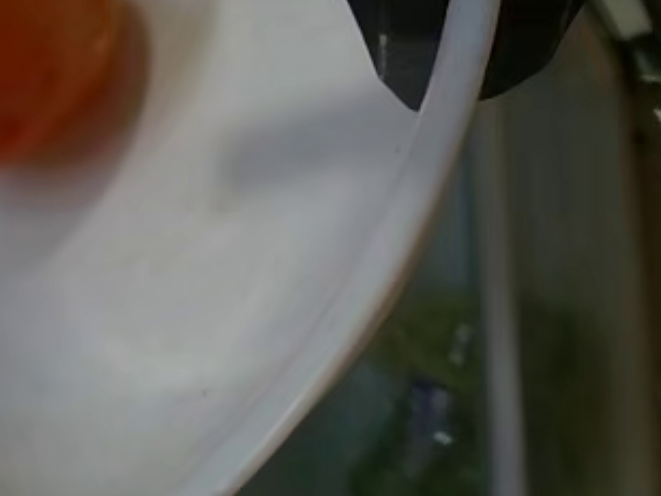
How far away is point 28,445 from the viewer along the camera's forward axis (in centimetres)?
13.0

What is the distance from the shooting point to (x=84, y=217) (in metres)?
0.145

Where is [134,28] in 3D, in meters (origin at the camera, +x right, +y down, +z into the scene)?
(-0.034, -0.038, 0.148)

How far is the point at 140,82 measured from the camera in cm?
14.6

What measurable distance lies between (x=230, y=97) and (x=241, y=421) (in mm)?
72

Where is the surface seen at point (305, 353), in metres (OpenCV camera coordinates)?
(-0.002, 0.009, 0.075)

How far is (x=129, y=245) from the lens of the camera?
0.140m

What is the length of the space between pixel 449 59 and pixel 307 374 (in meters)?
0.030

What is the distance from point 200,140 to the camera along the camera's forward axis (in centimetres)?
13.9

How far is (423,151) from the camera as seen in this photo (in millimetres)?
74

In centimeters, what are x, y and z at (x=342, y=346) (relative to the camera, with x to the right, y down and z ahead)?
(0.1, 0.8, 7.4)

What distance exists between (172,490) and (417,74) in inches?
1.80

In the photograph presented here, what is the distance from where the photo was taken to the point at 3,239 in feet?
0.487

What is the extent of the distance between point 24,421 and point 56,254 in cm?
2.8

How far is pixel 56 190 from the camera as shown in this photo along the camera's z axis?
0.482 feet

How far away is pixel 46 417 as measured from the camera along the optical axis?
0.133 metres
